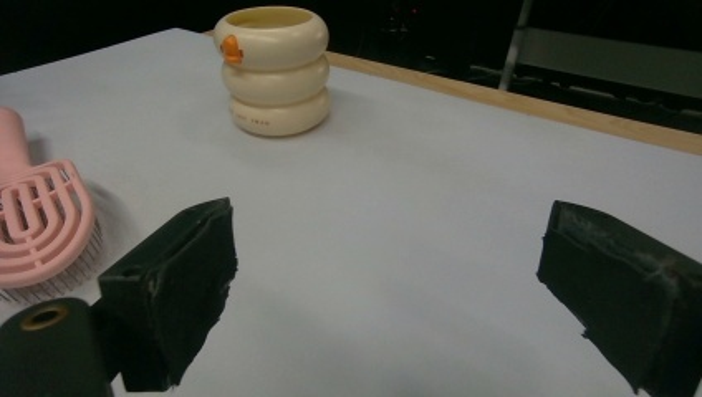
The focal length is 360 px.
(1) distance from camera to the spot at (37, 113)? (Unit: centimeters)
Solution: 38.7
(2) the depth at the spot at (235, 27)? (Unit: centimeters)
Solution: 29.4
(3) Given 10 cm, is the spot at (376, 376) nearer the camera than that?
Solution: nope
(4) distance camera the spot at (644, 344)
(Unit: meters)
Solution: 0.061
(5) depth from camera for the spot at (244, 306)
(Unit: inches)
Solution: 8.1
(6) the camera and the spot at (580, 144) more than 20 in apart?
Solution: nope
